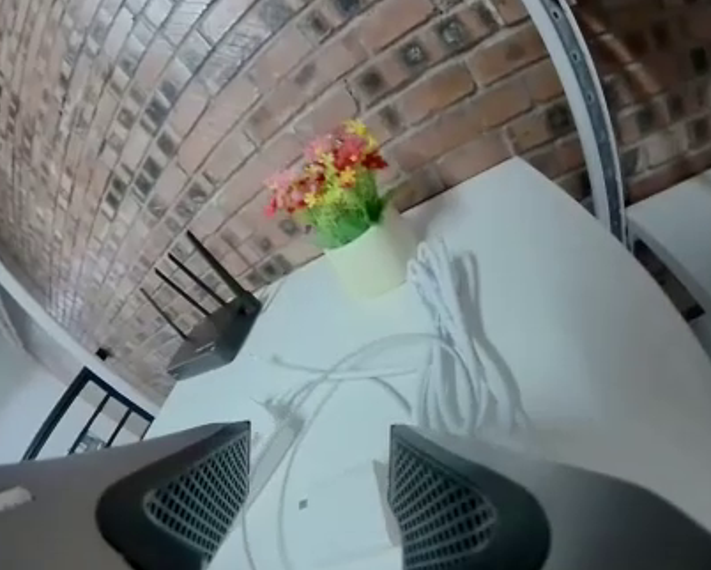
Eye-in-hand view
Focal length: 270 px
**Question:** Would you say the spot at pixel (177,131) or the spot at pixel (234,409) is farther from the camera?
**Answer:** The spot at pixel (177,131) is the more distant one.

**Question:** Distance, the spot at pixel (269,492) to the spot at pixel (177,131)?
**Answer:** About 60.3 cm.

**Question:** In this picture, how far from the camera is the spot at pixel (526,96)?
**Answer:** Looks like 31.6 cm.

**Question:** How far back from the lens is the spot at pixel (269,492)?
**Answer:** 19.4 cm.

